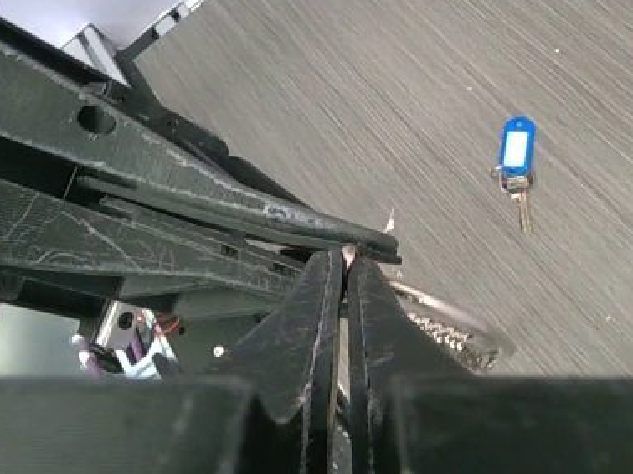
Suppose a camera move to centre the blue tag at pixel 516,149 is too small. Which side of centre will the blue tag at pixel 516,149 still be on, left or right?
right
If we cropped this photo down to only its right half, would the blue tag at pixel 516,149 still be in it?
yes
